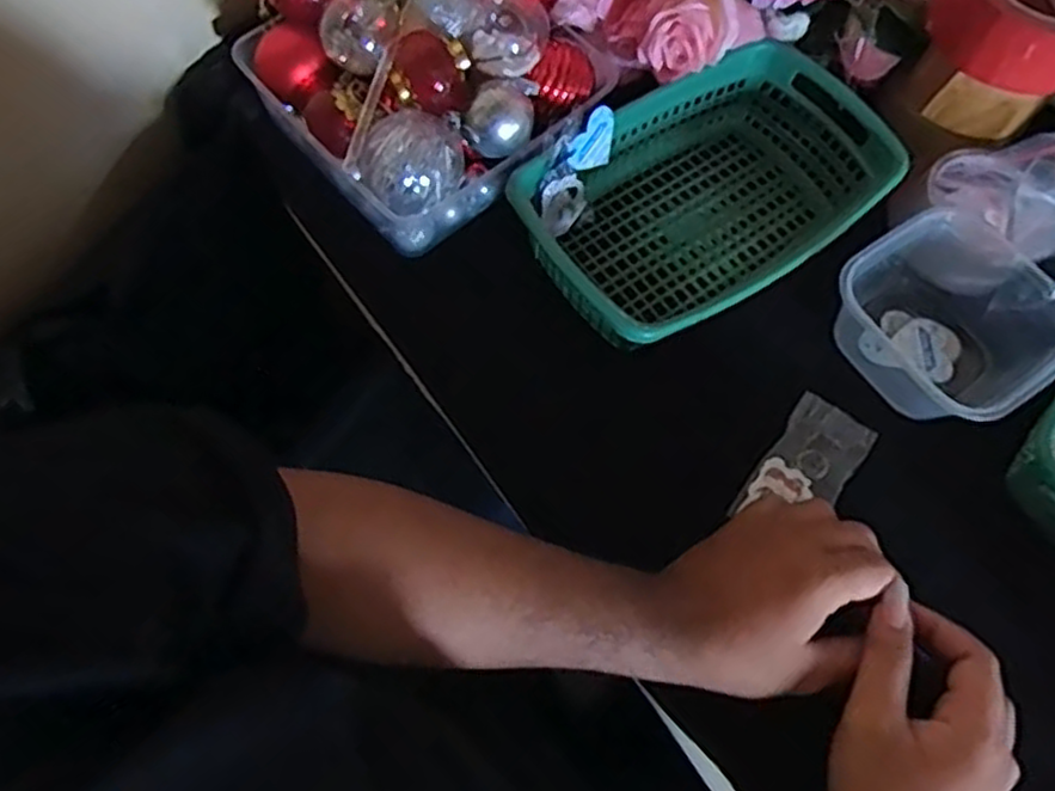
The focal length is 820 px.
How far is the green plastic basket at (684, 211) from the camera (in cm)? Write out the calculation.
Endpoints: (555, 287), (866, 105)
Real size ≈ 24.2 cm
Size in pixels = √((866 − 555)² + (287 − 105)²) = 360 px
Depth = focal length × real size / size in pixels = 820 × 24.2 / 360 = 55.1 cm
